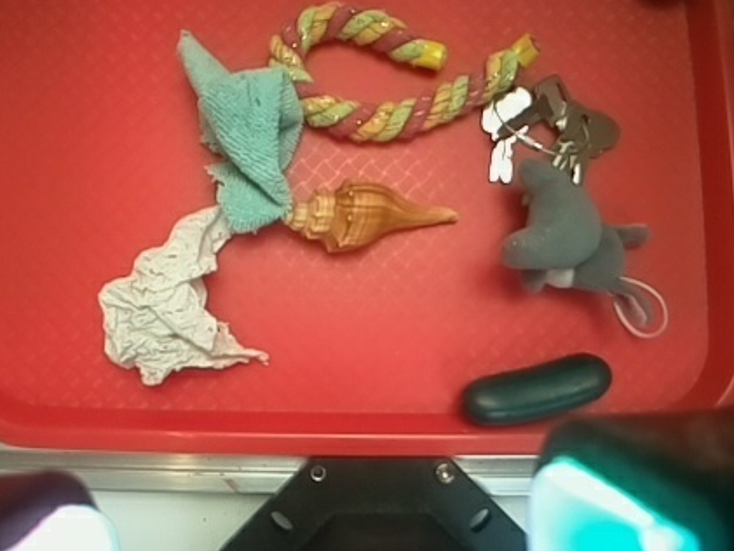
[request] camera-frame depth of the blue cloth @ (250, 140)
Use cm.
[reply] 26 centimeters
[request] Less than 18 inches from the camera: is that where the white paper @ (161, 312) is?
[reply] yes
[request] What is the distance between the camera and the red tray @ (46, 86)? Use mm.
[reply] 286 millimeters
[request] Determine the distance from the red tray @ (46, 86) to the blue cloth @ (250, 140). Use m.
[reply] 0.12 meters
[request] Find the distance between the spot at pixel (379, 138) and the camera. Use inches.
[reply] 11 inches
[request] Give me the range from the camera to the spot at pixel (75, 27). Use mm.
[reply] 291 millimeters
